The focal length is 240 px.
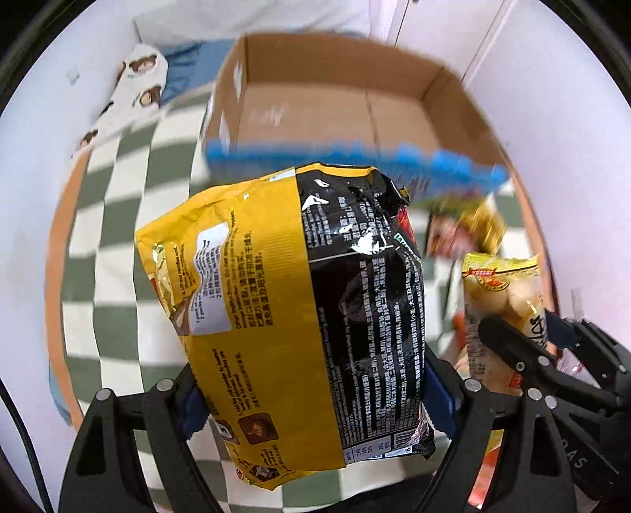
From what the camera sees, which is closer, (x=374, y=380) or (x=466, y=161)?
(x=374, y=380)

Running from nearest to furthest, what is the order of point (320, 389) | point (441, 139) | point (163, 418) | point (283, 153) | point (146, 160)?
point (163, 418) < point (320, 389) < point (283, 153) < point (146, 160) < point (441, 139)

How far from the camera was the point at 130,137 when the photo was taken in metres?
0.26

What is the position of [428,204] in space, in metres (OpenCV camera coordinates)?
(0.147, -0.084, 0.284)

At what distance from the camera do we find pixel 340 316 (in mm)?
73

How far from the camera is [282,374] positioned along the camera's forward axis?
0.07 metres

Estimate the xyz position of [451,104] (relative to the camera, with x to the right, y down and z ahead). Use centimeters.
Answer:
(22.6, -27.6, 28.9)

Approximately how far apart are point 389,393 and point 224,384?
0.195 feet

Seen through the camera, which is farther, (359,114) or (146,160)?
(359,114)

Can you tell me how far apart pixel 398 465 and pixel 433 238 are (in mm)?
317

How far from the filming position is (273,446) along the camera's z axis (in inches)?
3.12

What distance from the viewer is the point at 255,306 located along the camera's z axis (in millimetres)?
71

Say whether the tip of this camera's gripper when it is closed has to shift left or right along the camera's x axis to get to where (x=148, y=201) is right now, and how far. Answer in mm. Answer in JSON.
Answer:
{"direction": "left", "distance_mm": 204}

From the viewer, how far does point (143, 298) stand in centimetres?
25.5

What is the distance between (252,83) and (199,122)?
0.15 metres

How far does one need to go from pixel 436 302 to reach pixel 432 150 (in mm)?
247

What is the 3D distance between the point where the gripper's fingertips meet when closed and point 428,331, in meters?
0.20

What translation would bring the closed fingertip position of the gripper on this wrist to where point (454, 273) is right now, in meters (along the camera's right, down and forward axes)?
(0.186, -0.029, 0.159)

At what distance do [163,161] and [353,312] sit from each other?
0.31 m

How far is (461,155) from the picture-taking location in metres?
0.30

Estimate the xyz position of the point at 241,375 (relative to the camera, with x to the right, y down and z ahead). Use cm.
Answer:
(-2.6, 3.7, 7.5)

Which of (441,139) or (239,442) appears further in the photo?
(441,139)

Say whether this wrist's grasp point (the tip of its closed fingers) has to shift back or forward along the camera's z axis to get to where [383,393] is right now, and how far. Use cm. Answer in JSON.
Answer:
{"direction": "back", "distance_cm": 5.3}

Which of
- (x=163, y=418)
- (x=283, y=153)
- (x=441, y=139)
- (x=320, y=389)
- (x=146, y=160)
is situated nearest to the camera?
(x=163, y=418)

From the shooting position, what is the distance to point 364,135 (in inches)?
12.96

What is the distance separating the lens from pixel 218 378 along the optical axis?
0.245 feet

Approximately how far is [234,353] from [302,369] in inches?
0.90
